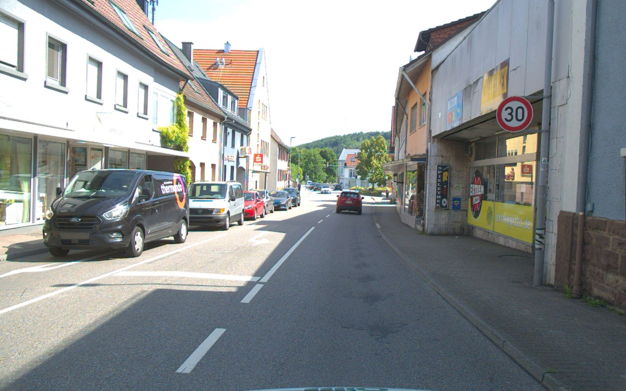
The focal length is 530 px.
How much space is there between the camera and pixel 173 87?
1067 inches

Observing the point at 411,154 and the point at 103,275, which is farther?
the point at 411,154

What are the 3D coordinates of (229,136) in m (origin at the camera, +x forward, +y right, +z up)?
(38.58, -6.54, 3.93)

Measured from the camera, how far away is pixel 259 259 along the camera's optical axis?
1185cm

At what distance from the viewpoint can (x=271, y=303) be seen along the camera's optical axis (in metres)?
7.32

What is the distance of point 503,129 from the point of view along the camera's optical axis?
9.56 m

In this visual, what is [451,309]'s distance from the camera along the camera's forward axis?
7514 millimetres

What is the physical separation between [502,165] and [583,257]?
9206 millimetres

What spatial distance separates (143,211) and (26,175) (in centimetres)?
519

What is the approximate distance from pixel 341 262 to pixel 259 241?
4.47 meters

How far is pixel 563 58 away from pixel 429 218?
11891mm

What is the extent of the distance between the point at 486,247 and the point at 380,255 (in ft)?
10.6

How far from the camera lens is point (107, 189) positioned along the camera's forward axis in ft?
44.4

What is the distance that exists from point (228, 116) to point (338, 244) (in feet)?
72.2

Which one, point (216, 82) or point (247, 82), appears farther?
point (247, 82)

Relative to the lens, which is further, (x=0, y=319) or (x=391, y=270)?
(x=391, y=270)

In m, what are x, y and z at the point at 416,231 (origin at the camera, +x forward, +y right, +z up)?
(21.89, 4.09, -1.55)

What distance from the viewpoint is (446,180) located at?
20625 mm

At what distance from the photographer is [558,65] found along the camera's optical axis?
362 inches

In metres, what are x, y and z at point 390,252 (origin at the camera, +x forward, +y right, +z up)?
(15.41, 2.12, -1.67)

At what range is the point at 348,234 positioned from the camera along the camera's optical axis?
67.7 feet

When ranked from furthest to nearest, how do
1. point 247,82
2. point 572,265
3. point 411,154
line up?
1. point 247,82
2. point 411,154
3. point 572,265

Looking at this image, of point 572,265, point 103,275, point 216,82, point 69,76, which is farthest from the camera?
point 216,82
